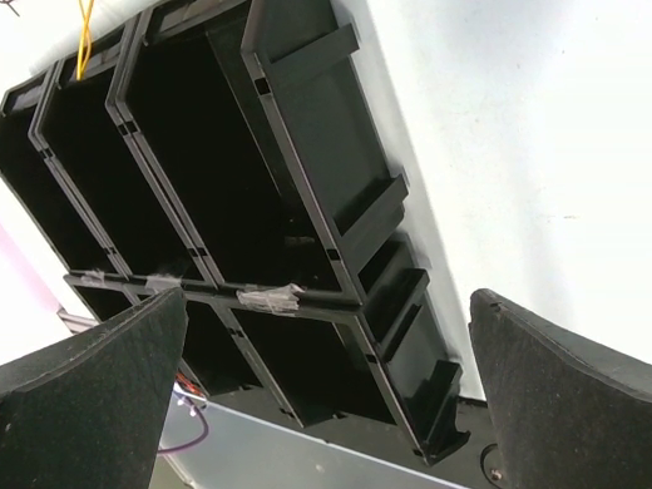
Q: Say the depth of the surface at [454, 324]. Report lengths in millimeters. A rough figure will do.
A: 348 mm
Q: closest to cam between the surface at [419, 390] and the surface at [311, 488]?
A: the surface at [419, 390]
Q: How far into the scene is the surface at [59, 357], counting from the camera? Report lengths in millimeters. A rough figure will do.
A: 90 mm
Q: Can you estimate how far the surface at [454, 324] is from the surface at [178, 325]? Report lengths in millimeters. A rough figure will do.
A: 249 mm
Q: For the surface at [508, 272] and the surface at [628, 183], how much farther from the camera is the first? Report lengths in millimeters. A rough figure will do.
A: 68 mm
